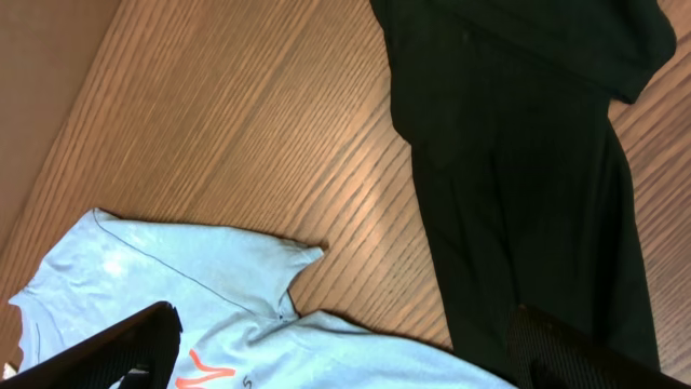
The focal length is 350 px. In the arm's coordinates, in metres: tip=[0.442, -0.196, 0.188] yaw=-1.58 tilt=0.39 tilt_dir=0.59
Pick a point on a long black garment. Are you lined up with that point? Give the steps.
Long black garment: at (512, 68)
Spot straight below the gripper: (397, 211)
Gap right in the picture ≈ 0.079 m
Gap up in the picture ≈ 0.108 m
Picture right, in the arm's axes = (cos(yaw), sin(yaw)) = (cos(-1.58), sin(-1.58)) = (-0.009, -1.000)
Picture up, in the arm's axes = (-sin(yaw), cos(yaw)) = (1.000, -0.009)
Move = gap right * picture right + gap up * picture up = 0.079 * (-0.009, -1.000) + 0.108 * (1.000, -0.009) = (0.107, -0.080) m
Goal = tip + move = (0.442, -0.196) + (0.107, -0.080) = (0.549, -0.276) m
Length of the move = sqrt(0.107^2 + (-0.080)^2) = 0.134 m
Lined up (within 0.02 m)? 0.134 >= 0.02, so no
